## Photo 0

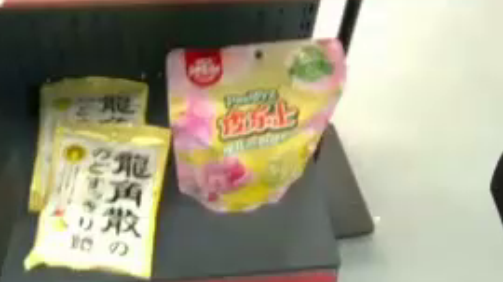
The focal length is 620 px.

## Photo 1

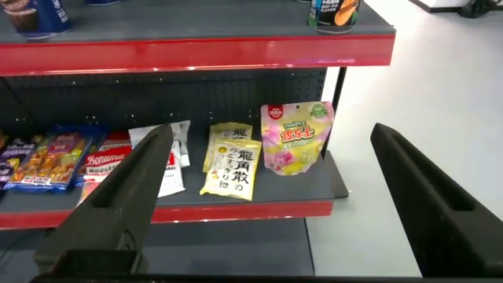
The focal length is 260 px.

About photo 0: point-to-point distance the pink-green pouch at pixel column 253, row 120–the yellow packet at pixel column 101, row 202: 7.4 in
